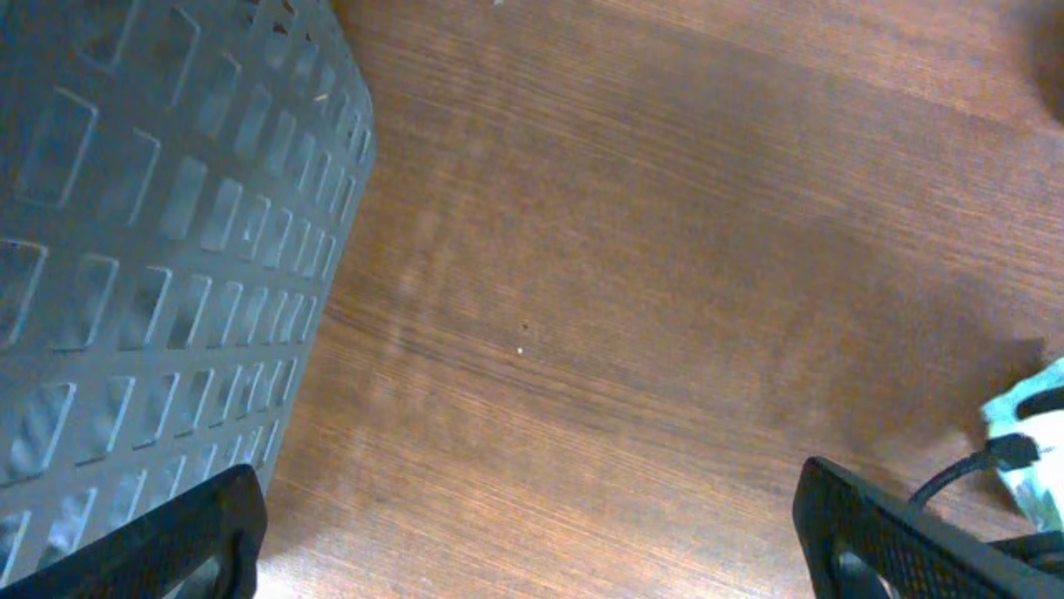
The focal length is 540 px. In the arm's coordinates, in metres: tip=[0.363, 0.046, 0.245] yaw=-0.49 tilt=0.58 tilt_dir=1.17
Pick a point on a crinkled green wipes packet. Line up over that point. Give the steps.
Crinkled green wipes packet: at (1033, 418)
Going straight down, the gripper lands at: (554, 402)
Error right in the image ≈ 0.218 m
Error up in the image ≈ 0.001 m
Image right, in the arm's axes = (cos(yaw), sin(yaw)) = (cos(-0.49), sin(-0.49)) = (0.882, -0.471)
Image up, in the arm's axes = (-sin(yaw), cos(yaw)) = (0.471, 0.882)
Move = error right * image right + error up * image up = 0.218 * (0.882, -0.471) + 0.001 * (0.471, 0.882) = (0.193, -0.102) m
Target = tip + move = (0.363, 0.046) + (0.193, -0.102) = (0.556, -0.056) m
Distance to move = sqrt(0.193^2 + (-0.102)^2) = 0.218 m
Lined up to begin with (within 0.02 m)? 0.218 >= 0.02, so no
